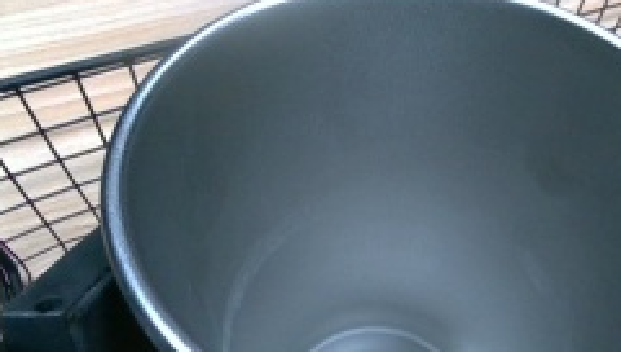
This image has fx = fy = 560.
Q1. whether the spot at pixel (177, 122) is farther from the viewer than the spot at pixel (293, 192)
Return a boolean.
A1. false

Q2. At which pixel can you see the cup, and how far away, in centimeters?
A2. (425, 198), 12.1 cm

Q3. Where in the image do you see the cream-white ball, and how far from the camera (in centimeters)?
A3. I don't see a cream-white ball.

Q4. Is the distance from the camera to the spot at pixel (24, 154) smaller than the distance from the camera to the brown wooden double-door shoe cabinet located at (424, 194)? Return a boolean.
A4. I can't find the brown wooden double-door shoe cabinet in this picture.

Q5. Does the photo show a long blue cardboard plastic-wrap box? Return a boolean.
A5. false

